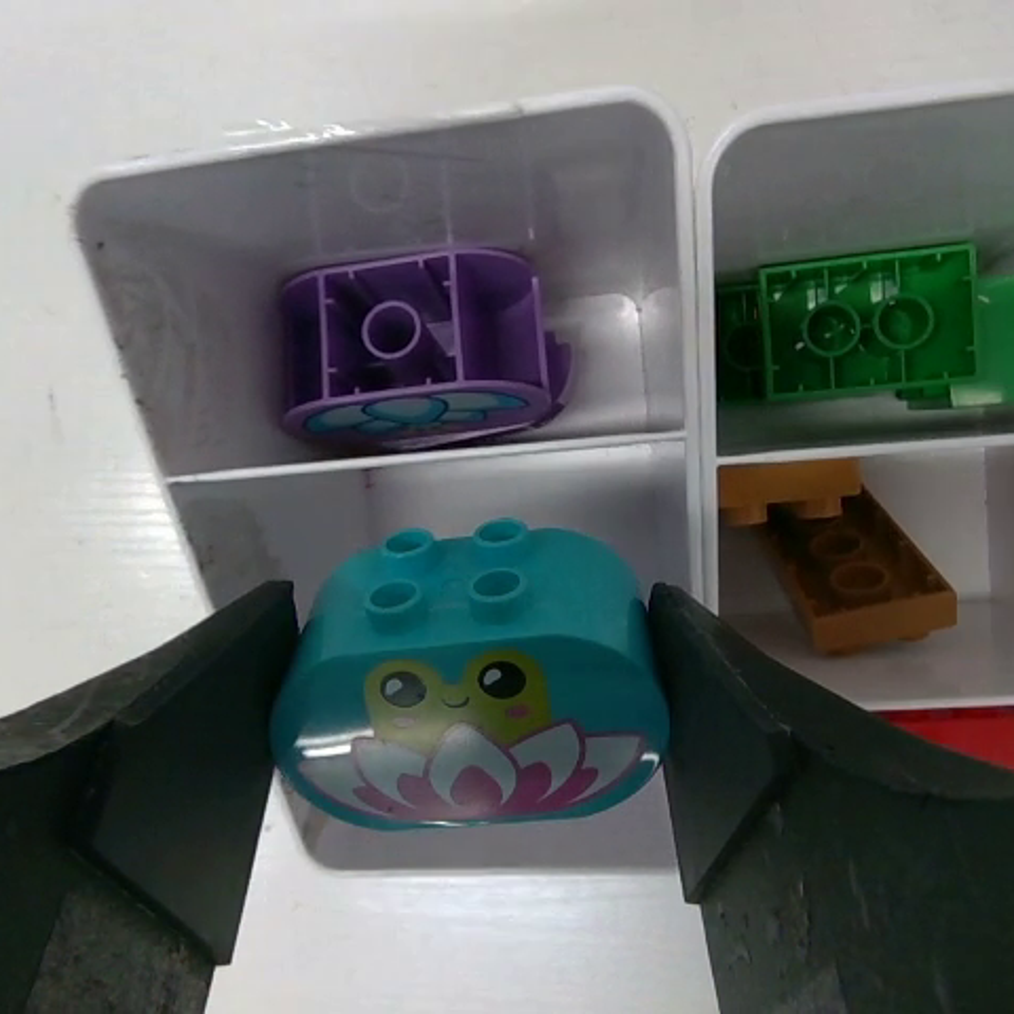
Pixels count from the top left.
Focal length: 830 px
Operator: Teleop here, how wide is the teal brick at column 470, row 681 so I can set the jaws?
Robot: Close to 55 millimetres.
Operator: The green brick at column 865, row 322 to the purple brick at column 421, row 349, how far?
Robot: Roughly 108 millimetres in a straight line.
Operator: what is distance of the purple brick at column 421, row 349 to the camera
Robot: Estimated at 179 millimetres.
